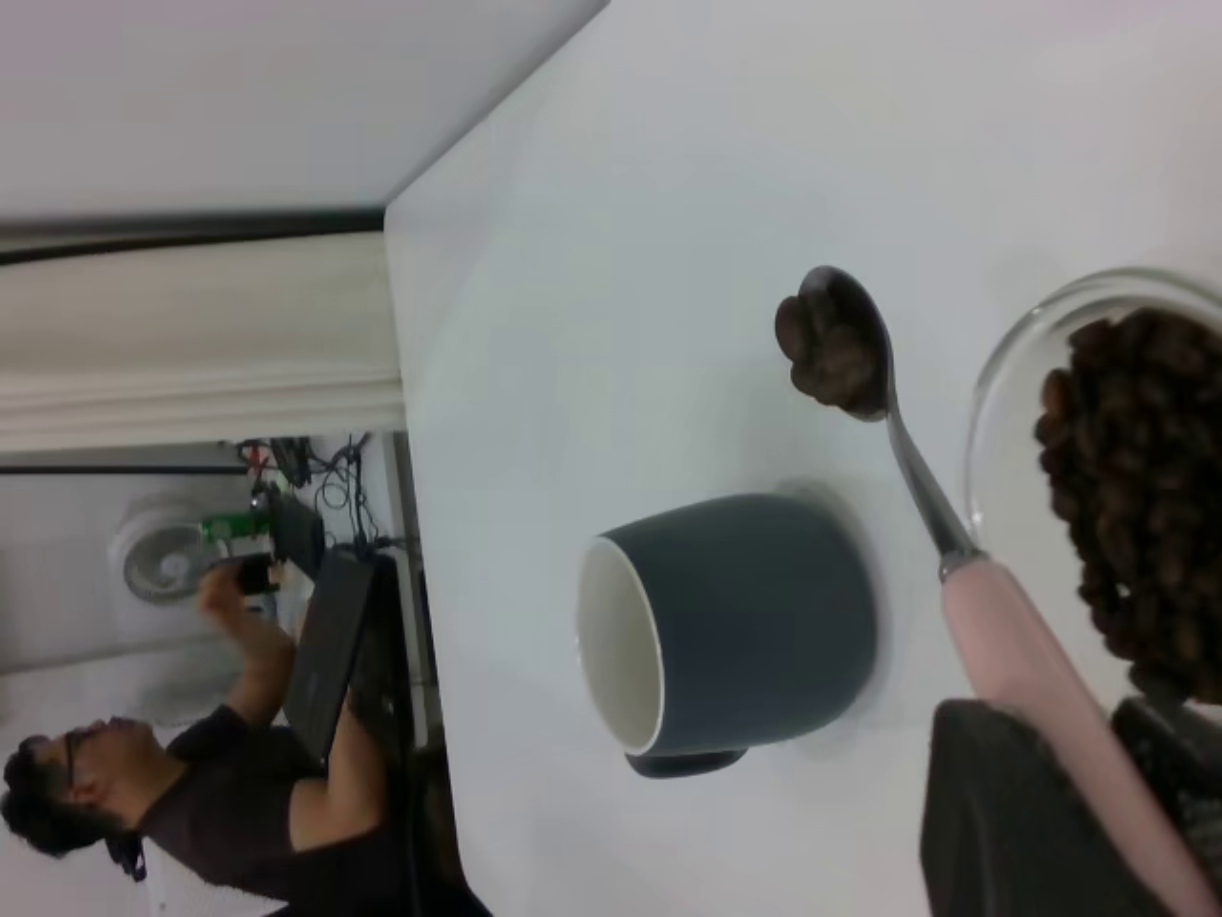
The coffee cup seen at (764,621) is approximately 11.3 cm in width.
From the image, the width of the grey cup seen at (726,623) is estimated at 11.4 cm.
